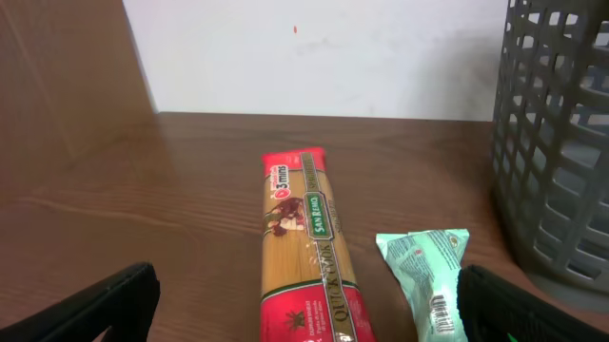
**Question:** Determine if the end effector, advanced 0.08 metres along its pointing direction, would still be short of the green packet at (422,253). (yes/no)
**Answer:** Yes.

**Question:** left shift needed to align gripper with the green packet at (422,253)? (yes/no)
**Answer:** No.

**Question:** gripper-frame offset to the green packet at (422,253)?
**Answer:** Right: 0.098 metres, down: 0.105 metres, forward: 0.133 metres.

